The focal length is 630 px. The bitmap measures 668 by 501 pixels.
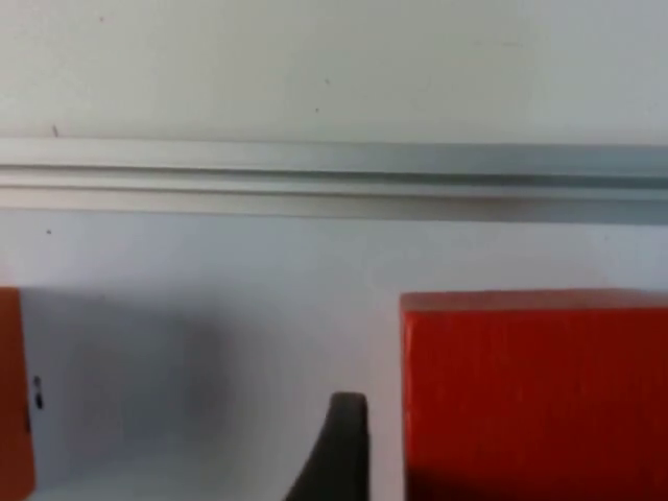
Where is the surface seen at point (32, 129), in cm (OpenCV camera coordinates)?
(-7.4, -3.4, 15.9)

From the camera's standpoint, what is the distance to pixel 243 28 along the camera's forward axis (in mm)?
155

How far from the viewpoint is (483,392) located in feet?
0.299

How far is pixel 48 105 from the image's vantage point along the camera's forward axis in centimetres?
16.0

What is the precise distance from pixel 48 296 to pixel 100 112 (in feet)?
0.154

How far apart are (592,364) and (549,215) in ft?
0.197

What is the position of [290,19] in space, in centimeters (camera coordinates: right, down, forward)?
(-1.0, -6.0, 15.4)

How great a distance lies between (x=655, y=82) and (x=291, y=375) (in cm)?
10.7

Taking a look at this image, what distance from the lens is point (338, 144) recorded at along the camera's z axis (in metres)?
0.149

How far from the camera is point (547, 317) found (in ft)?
0.300

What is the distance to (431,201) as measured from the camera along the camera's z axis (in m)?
0.146

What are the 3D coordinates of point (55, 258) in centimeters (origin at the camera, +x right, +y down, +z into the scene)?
(-6.7, -0.2, 15.4)

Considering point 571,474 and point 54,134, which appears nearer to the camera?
point 571,474

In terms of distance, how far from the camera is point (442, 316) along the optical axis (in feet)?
0.308

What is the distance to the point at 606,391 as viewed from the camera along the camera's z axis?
0.090 meters

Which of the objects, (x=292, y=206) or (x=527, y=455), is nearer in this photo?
(x=527, y=455)

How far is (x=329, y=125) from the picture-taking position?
0.497 ft

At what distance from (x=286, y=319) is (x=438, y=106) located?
62mm

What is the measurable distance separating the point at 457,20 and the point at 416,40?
0.010m

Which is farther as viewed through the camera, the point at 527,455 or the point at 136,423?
the point at 136,423

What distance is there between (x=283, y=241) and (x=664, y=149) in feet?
0.287
